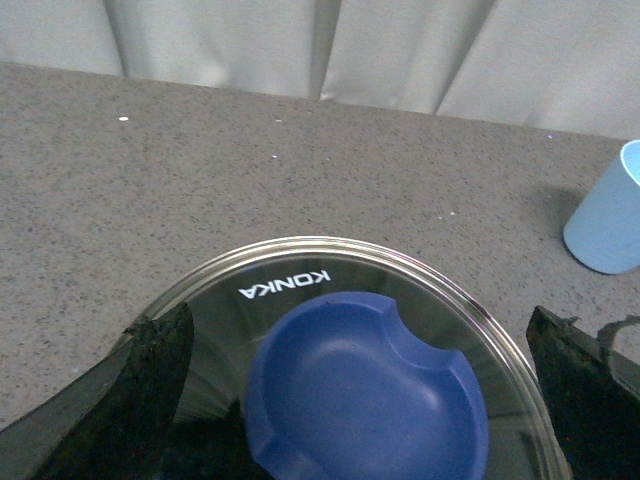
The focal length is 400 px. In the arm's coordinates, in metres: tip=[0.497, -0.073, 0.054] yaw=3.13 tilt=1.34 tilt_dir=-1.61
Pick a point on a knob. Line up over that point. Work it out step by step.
Knob: at (365, 395)
Going straight down, the gripper lands at: (357, 326)
Error right in the image ~ 0.002 m
Error up in the image ~ -0.015 m
Image right, in the arm's axes = (cos(yaw), sin(yaw)) = (cos(3.13), sin(3.13)) = (-1.000, 0.012)
Image up, in the arm's axes = (-sin(yaw), cos(yaw)) = (-0.012, -1.000)
Move = error right * image right + error up * image up = 0.002 * (-1.000, 0.012) + (-0.015) * (-0.012, -1.000) = (-0.002, 0.015) m
Target = tip + move = (0.497, -0.073) + (-0.002, 0.015) = (0.495, -0.058) m
Distance to move = sqrt((-0.002)**2 + 0.015**2) = 0.015 m
Lined up before moving (within 0.02 m)? 0.015 < 0.02, so yes
